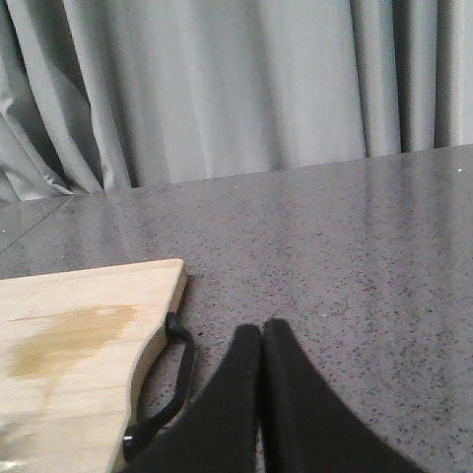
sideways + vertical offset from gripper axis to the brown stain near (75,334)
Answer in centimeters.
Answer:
Move the gripper 11.7 cm to the left and 9.9 cm down.
